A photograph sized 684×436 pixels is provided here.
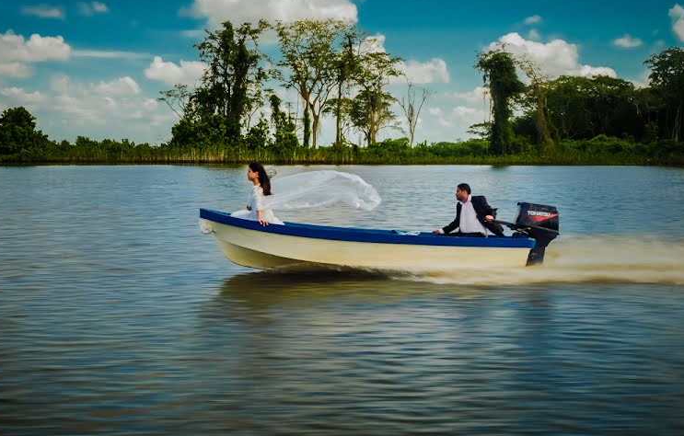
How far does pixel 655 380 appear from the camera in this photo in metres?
8.40

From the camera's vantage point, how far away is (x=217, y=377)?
846cm

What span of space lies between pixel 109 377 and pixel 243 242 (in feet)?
20.4

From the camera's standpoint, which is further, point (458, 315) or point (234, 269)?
point (234, 269)

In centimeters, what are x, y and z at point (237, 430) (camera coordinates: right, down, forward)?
(-81, 165, 685)

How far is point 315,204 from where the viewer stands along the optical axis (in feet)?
48.1

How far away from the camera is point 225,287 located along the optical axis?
14180 mm

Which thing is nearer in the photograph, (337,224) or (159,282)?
(159,282)

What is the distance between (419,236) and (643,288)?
3.77 meters

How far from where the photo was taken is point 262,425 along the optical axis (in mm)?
6949

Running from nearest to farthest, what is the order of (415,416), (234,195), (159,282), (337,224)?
(415,416), (159,282), (337,224), (234,195)

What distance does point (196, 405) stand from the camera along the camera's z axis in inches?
295

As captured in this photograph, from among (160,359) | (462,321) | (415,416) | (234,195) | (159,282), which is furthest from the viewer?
(234,195)

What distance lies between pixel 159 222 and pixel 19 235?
4.59 meters

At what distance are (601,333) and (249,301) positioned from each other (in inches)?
198

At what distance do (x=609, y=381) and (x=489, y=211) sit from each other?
6.44 m

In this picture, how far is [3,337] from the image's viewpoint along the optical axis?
33.6 ft

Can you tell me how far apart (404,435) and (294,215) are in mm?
20539

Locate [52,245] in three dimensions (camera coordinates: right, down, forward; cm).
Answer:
(-664, 62, 2020)

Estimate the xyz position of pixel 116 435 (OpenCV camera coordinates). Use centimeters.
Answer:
(-170, 164, 665)

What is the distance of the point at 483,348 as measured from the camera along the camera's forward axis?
9.82 m

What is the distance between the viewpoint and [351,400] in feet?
24.8
